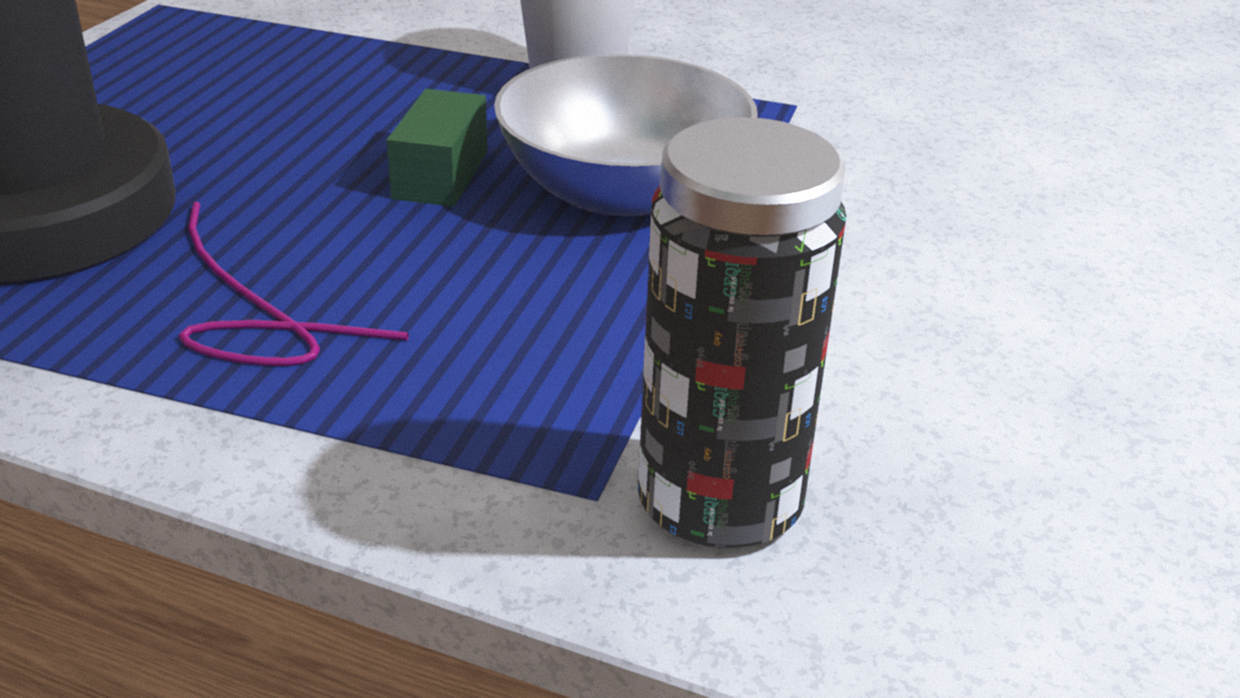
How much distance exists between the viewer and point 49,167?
25.36 inches

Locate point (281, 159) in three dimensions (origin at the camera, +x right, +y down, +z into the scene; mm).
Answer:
(-193, -108, 755)

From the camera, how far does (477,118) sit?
2.427 ft

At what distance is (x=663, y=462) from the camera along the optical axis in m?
0.489

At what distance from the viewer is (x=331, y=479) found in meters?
0.533

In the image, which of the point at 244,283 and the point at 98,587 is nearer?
the point at 244,283

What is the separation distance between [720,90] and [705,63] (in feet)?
0.501

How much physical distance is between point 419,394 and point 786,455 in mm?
179

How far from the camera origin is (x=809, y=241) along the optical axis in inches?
16.95

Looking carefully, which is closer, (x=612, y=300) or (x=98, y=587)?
(x=612, y=300)

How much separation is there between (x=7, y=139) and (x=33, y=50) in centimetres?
4.5

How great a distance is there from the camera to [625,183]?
66.2 centimetres

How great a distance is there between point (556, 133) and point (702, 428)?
330mm

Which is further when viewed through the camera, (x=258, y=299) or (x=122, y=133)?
(x=122, y=133)

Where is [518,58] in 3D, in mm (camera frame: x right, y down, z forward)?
(-68, -195, 888)

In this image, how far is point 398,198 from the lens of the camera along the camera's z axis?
2.363 ft

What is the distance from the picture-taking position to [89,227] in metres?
0.640

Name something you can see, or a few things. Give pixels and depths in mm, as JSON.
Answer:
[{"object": "block", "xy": [437, 147], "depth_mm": 697}]
